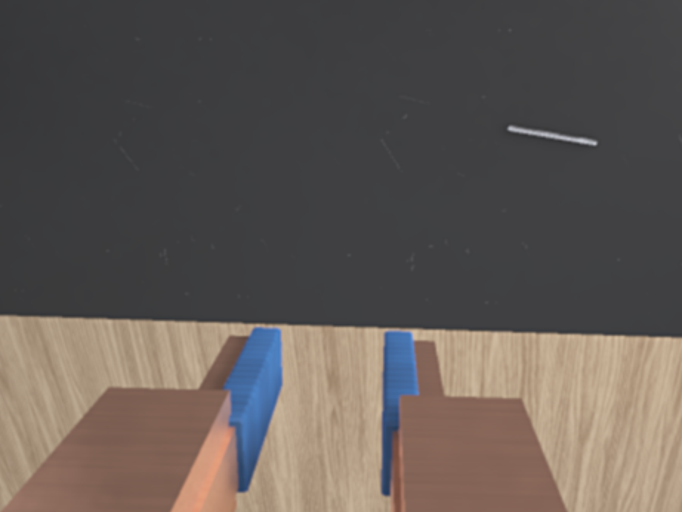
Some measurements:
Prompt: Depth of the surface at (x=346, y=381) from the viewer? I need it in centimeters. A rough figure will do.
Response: That's 155 centimeters.

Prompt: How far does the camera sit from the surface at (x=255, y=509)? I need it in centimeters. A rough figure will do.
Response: It's 183 centimeters away.

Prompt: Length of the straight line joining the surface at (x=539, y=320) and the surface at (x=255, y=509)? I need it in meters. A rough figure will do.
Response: approx 1.64 meters

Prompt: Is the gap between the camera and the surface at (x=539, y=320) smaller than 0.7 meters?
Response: Yes.

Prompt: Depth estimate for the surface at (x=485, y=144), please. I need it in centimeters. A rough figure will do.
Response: The camera is 39 centimeters from the surface at (x=485, y=144).

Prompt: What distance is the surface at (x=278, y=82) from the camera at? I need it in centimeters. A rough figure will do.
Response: It's about 39 centimeters away.

